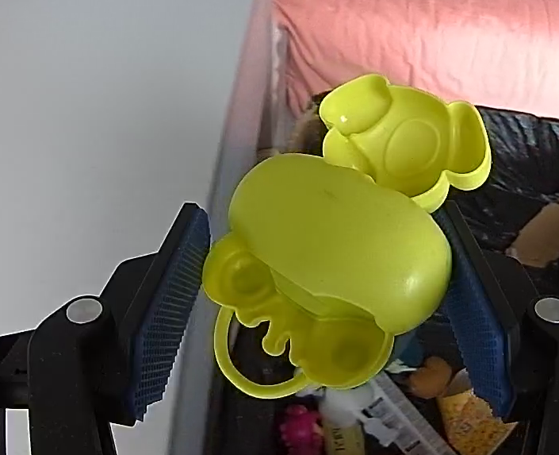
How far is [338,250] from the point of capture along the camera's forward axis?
0.322 ft

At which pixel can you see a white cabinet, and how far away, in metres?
(2, 92), 0.284 metres

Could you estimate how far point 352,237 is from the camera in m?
0.10

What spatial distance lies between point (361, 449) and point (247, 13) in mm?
393

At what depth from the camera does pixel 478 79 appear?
849 millimetres

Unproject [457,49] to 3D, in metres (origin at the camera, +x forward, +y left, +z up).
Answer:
(0.812, -0.328, 0.317)

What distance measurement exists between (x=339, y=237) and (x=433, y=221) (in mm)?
21

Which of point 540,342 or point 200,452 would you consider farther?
point 200,452

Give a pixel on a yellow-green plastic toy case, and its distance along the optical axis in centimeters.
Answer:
(343, 259), 9.7 centimeters

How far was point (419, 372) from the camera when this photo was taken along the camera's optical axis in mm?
462

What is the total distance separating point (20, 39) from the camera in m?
0.31

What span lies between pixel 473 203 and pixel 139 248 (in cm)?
34.6

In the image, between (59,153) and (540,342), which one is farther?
(59,153)

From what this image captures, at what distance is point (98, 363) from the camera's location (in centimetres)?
7.8

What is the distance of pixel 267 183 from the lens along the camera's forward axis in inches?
4.28

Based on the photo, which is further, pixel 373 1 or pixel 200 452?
pixel 373 1

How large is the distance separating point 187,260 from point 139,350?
30mm

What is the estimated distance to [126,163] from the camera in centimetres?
25.7

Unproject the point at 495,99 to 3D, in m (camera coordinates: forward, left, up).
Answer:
(0.870, -0.424, 0.237)
